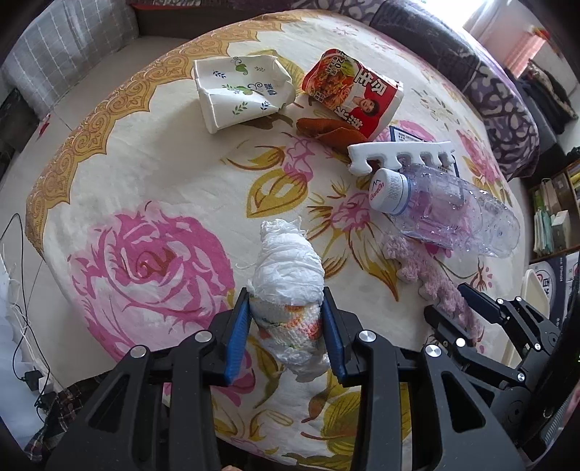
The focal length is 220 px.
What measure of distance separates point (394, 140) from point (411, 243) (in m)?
0.097

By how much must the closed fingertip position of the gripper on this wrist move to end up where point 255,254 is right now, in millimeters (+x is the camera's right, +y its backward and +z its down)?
(-20, -19, -25)

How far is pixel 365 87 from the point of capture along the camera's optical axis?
0.156 meters

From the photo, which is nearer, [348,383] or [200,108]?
[348,383]

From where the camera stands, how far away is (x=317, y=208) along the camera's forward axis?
6.44 inches

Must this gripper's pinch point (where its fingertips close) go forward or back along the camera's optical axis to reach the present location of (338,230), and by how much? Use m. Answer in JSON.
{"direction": "forward", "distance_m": 0.031}

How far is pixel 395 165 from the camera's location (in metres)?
0.148

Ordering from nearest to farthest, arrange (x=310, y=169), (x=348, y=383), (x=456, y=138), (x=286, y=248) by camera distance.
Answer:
(x=348, y=383) → (x=286, y=248) → (x=310, y=169) → (x=456, y=138)

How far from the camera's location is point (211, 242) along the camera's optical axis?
5.81 inches

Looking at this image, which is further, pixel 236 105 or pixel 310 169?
pixel 310 169

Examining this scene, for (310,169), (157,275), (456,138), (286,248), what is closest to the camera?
(286,248)

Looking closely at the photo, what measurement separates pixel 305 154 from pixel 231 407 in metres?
0.203

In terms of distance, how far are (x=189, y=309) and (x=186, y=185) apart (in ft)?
0.298

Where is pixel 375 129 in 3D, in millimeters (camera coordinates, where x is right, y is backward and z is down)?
(81, -174, -100)

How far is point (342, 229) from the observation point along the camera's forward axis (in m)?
0.162

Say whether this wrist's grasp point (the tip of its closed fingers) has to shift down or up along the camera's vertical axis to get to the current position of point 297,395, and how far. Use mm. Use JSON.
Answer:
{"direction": "down", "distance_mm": 74}

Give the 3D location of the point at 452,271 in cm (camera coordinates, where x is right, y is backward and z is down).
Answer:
(15.9, -16.8, 3.0)

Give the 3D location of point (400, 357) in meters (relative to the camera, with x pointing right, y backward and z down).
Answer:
(0.043, -0.068, 0.045)

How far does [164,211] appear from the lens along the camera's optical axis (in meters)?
0.148

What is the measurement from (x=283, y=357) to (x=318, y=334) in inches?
0.80

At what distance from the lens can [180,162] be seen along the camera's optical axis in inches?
6.24

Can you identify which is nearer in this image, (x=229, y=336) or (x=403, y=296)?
(x=229, y=336)

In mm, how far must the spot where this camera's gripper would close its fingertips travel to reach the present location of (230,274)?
41

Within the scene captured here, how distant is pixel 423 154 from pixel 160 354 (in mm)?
223

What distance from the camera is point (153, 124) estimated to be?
164mm

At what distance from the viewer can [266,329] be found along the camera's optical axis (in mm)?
103

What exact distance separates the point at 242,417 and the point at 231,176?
7.05 inches
